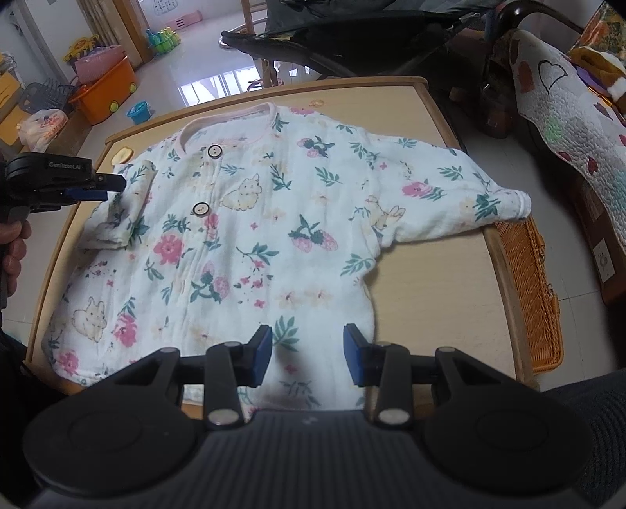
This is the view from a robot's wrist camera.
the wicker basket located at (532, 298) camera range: 0.478 m.
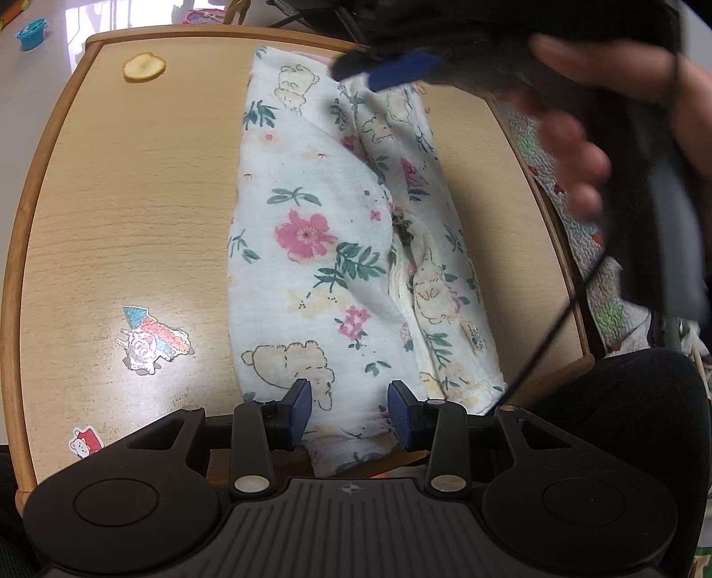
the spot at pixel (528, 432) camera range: 0.080 m.
